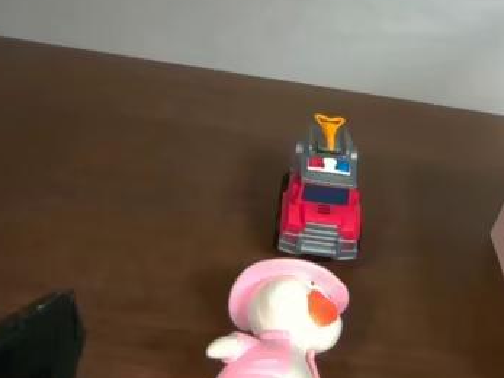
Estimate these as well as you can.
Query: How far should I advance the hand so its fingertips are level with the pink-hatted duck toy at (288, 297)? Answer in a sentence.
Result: The approach-axis offset between the TCP and the pink-hatted duck toy at (288, 297) is 11.0 cm.
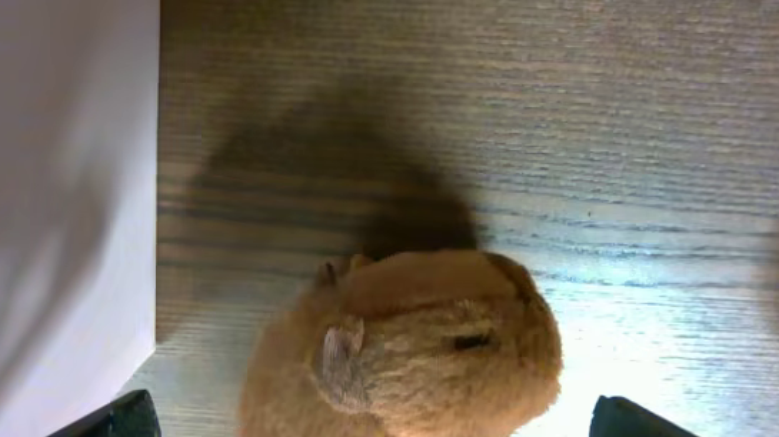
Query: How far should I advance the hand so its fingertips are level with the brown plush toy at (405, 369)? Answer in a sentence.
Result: The approach-axis offset between the TCP and the brown plush toy at (405, 369) is 1.2 cm.
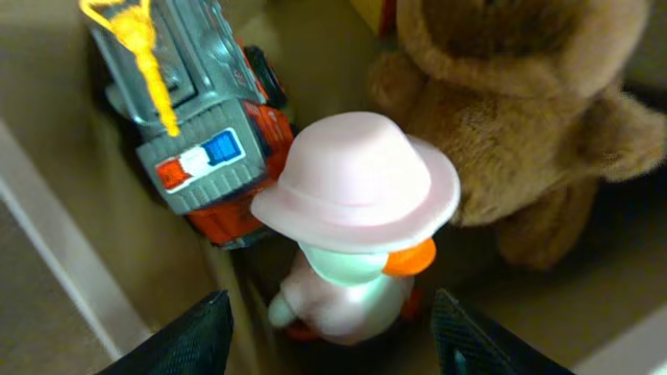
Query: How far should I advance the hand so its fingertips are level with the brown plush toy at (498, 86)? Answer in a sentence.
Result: The approach-axis offset between the TCP and the brown plush toy at (498, 86) is 3.8 cm.
